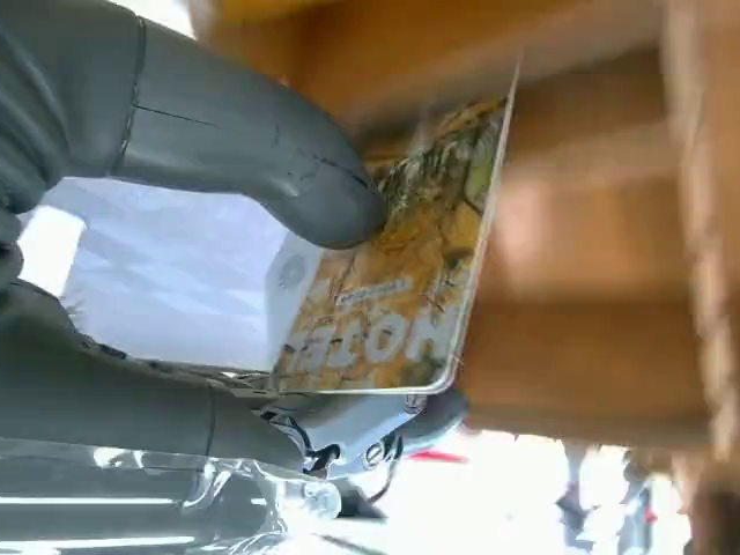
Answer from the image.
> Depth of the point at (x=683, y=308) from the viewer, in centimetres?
Along the camera's viewing axis, the point at (x=683, y=308) is 19.6cm out.
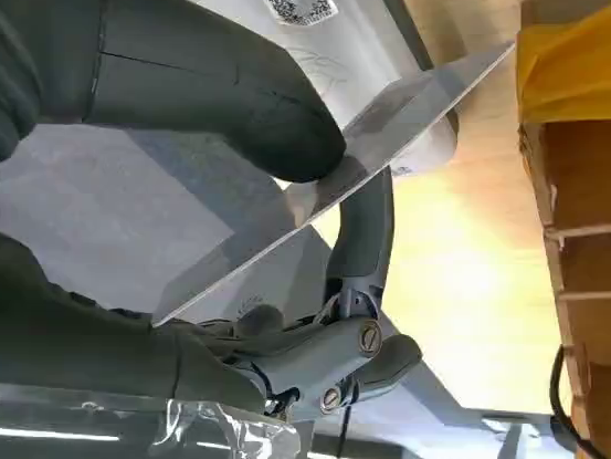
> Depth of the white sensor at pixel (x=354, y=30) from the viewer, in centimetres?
Along the camera's viewing axis, the white sensor at pixel (x=354, y=30) is 16.5cm out.
